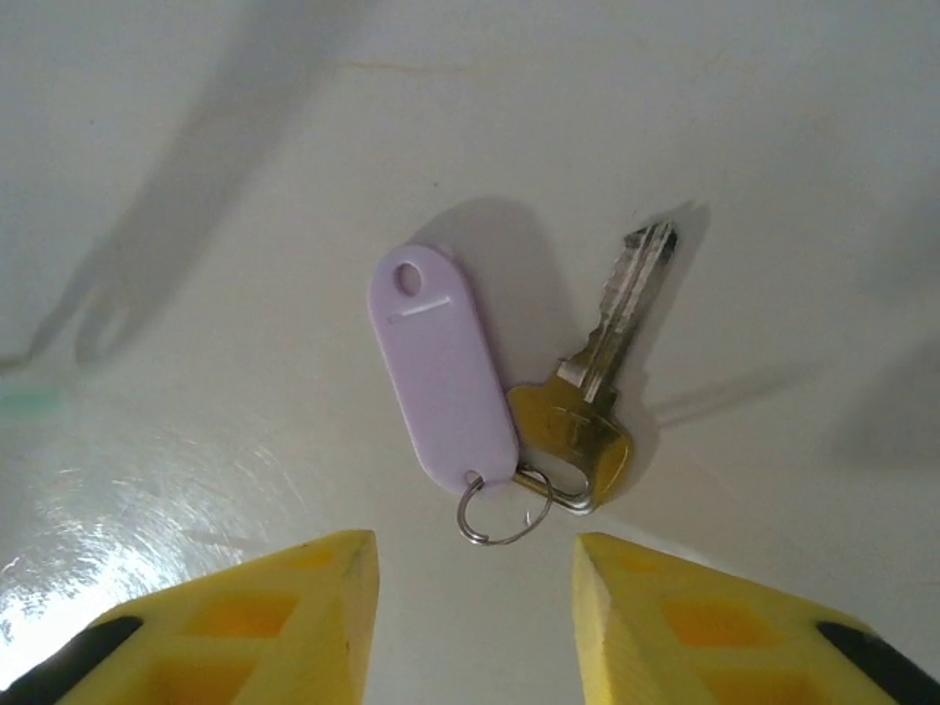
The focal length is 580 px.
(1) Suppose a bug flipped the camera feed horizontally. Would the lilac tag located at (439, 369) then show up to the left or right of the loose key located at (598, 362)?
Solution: Right
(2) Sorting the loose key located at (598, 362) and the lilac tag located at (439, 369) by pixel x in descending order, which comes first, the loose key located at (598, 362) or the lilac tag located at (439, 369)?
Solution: The loose key
